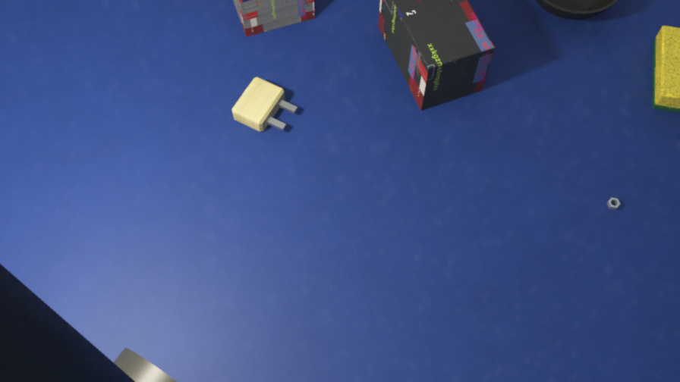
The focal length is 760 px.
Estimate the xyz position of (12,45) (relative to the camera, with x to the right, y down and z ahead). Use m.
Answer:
(-0.338, -0.151, 0.784)

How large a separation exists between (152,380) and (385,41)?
1.441 ft

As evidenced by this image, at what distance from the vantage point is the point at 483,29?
70.4 cm

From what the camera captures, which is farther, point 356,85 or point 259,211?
point 356,85

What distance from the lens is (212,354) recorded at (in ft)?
2.107

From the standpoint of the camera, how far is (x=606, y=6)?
2.499ft

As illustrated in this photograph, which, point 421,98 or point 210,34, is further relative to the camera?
point 210,34

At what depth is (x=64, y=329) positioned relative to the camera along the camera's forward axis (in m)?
0.338

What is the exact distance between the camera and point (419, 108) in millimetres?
751

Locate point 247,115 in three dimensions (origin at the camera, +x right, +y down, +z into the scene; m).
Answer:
(-0.088, -0.072, 0.725)

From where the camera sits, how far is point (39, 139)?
2.409ft

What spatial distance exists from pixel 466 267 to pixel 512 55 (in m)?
0.240

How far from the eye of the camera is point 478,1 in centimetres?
81.1

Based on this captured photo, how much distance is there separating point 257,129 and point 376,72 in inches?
5.37

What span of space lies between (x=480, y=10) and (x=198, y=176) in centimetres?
34.4

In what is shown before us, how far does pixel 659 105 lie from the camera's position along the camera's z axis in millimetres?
746

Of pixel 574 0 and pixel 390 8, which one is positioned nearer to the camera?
pixel 390 8
